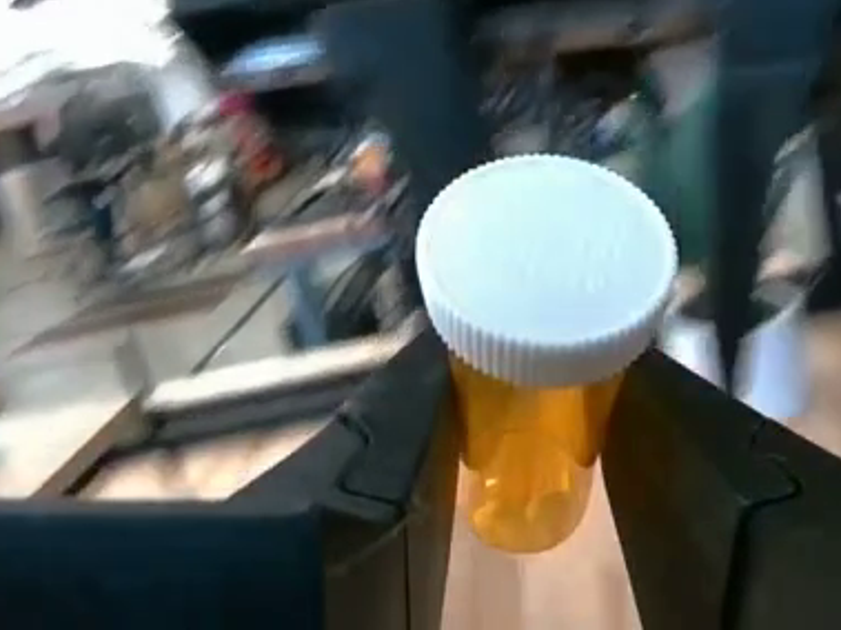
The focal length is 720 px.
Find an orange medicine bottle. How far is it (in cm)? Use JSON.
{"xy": [544, 245], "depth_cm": 7.8}
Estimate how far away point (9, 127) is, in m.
4.685
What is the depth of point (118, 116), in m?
4.896
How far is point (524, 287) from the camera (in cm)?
7.5
